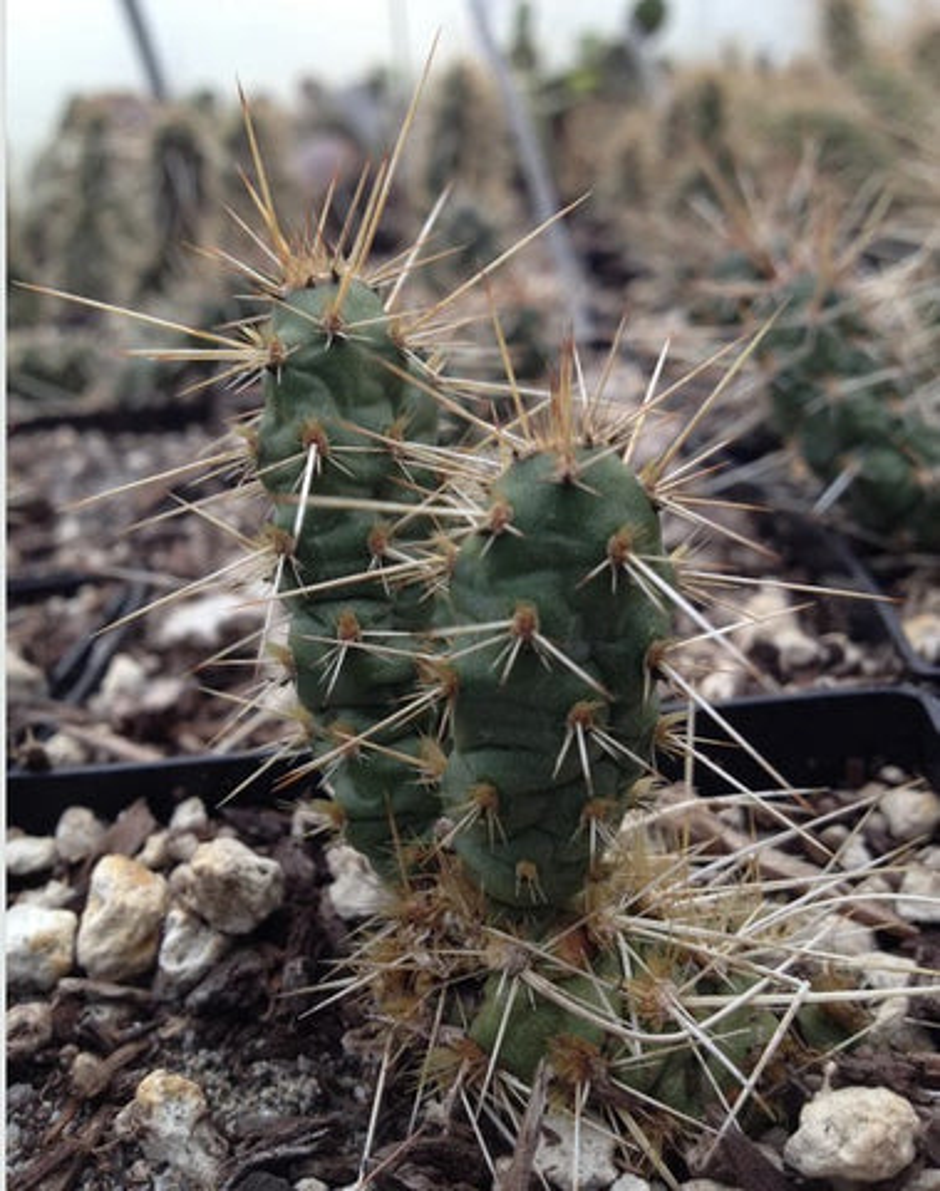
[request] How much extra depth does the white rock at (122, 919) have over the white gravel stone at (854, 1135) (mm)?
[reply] 35
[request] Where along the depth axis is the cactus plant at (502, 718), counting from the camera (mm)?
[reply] 141
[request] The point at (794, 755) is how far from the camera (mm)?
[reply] 202
